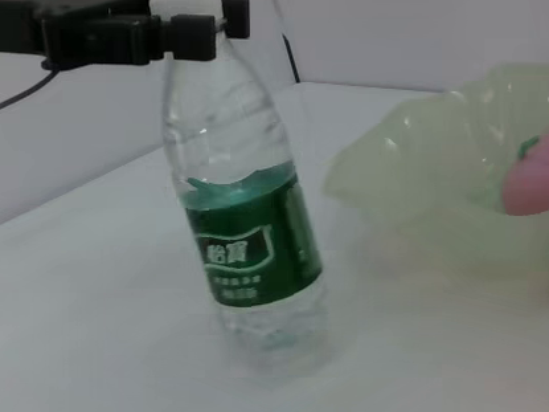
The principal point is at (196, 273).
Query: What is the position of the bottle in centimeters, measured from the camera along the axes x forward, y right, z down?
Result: [37.7, 1.5, -5.9]
